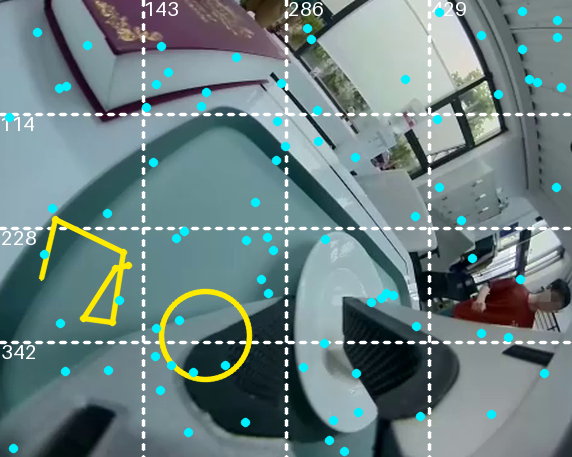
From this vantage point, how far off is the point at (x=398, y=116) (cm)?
166 cm or so.
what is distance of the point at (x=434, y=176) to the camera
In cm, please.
It's about 228 cm away.
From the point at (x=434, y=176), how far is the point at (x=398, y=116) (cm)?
It's about 131 cm.
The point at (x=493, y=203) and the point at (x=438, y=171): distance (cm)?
Straight line: 99 cm.
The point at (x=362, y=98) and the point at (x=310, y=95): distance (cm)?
I'd say 79 cm.
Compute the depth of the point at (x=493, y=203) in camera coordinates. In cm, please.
The depth is 173 cm.
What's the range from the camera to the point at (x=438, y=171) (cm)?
The depth is 227 cm.
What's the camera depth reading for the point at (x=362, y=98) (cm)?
About 211 cm.
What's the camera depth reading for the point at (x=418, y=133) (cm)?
Depth: 217 cm.
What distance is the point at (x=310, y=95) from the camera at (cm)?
I'd say 201 cm.
